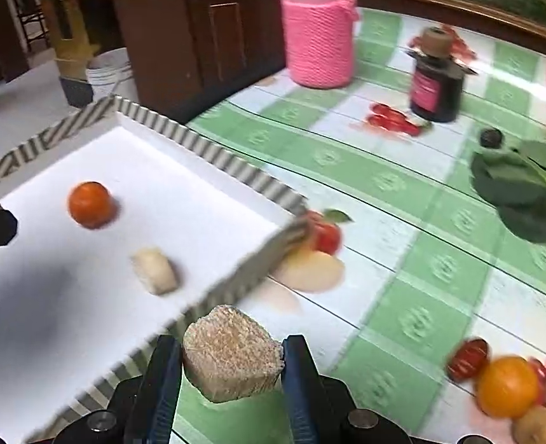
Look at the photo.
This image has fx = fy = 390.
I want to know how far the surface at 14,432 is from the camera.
approximately 15.6 cm
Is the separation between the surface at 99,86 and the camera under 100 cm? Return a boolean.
false
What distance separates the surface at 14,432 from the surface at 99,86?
approximately 185.5 cm
